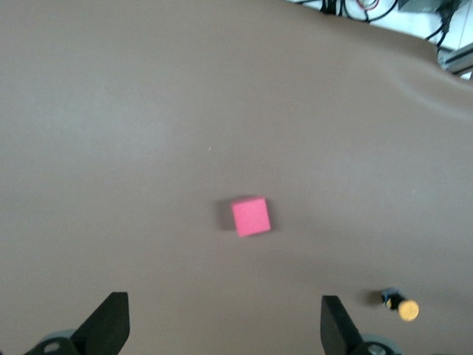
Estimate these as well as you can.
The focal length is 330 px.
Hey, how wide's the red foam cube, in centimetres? roughly 6.1 cm
